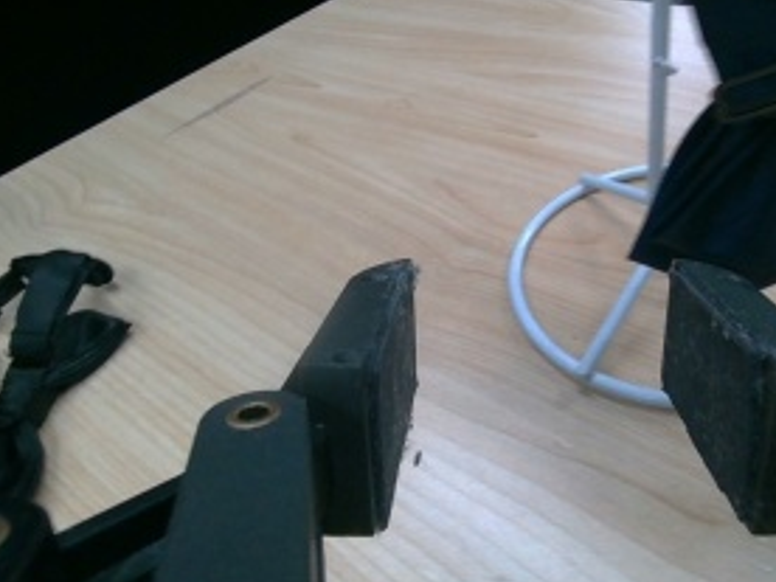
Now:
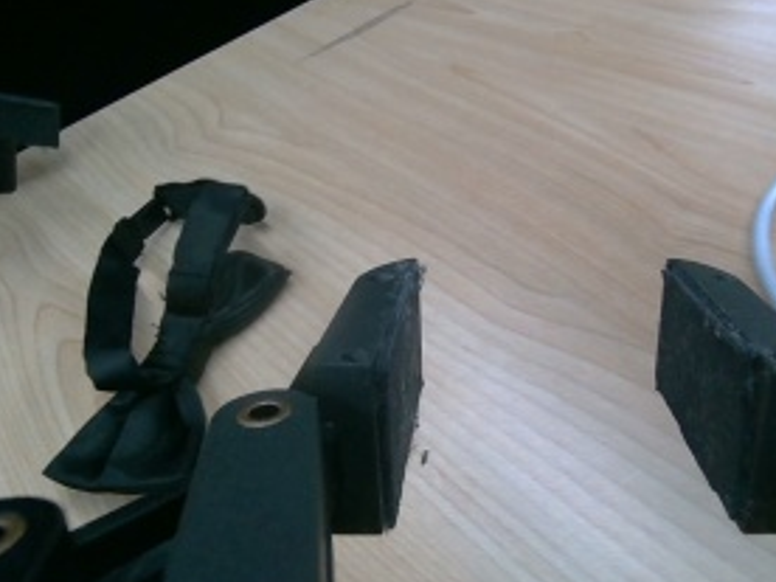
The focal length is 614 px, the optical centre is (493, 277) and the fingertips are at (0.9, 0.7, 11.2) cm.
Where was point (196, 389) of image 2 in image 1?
[37, 430]
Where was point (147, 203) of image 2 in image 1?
[4, 274]
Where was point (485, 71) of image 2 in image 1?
[321, 138]
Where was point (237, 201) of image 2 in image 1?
[79, 266]
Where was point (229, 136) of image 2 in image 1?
[90, 210]
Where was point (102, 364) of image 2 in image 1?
out of view
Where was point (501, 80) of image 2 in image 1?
[334, 145]
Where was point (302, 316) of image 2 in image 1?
[139, 361]
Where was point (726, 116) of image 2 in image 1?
[510, 165]
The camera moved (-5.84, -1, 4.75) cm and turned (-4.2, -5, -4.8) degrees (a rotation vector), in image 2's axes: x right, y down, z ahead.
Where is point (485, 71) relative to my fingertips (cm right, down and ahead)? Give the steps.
Same point in image 1: (321, 138)
Lens distortion: small
Corrected for the turn = (321, 138) rotated by (4.2, 5, 4.8) degrees = (389, 81)
Parallax in x = 389 - 485 = -96 px
Pixels from centre = 389 - 493 = -104 px
Depth = (focal length × move right - pixels from centre × move ahead) / parallax = (614 × (-5.84) - (-104) × 4.75) / (-96) = (-3585.76 - (-494)) / (-96) = -3091.76 / (-96) = 32.2 cm
Right of the camera = (x - centre x) × depth / focal length = (485 - 493) × 32.2 / 614 = -0.4 cm
Down from the camera = (y - centre y) × depth / focal length = (71 - 277) × 32.2 / 614 = -10.8 cm
Offset = (right, down, depth) - fingertips = (-0.4, -10.8, 32.2) - (0.9, 0.7, 11.2) = (-1.3, -11.5, 21.0) cm
If I closed now, would that point be between the fingertips? no
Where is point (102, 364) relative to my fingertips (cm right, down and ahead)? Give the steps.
Same point in image 1: out of view, so can't triangulate
Depth by eye ≈ 18.4 cm
Right of the camera = (x - centre x) × depth / focal length = (102 - 493) × 18.4 / 614 = -11.7 cm
Down from the camera = (y - centre y) × depth / focal length = (364 - 277) × 18.4 / 614 = 2.6 cm
Offset = (right, down, depth) - fingertips = (-11.7, 2.6, 18.4) - (0.9, 0.7, 11.2) = (-12.6, 1.9, 7.2) cm
If I closed now, would that point be between the fingertips? no
